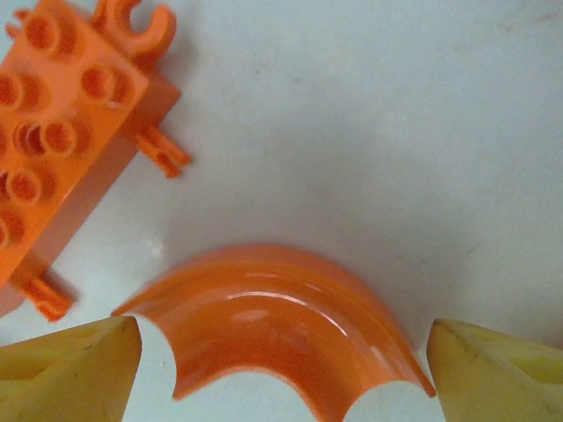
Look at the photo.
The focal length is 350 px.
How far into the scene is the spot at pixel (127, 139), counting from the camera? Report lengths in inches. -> It's 4 inches away.
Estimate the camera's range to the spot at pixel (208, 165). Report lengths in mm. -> It's roughly 101 millimetres from the lens.
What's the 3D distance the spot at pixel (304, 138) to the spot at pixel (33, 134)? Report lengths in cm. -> ~7 centimetres
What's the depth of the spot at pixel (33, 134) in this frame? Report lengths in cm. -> It's roughly 9 centimetres from the lens.
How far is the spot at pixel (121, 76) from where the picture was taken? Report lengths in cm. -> Maybe 8 centimetres.
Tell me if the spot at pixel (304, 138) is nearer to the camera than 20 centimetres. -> Yes
